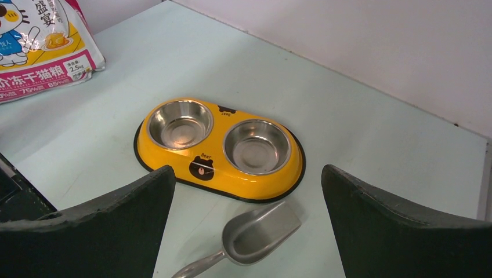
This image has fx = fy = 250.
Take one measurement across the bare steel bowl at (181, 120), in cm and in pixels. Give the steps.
Physical span: about 13.8 cm
Opposite edges: (148, 132), (212, 116)
Span in pixels = sqrt((212 - 148)^2 + (132 - 116)^2) = 66 px
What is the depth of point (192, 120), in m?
0.577
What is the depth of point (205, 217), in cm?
46.1
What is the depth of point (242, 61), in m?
0.744
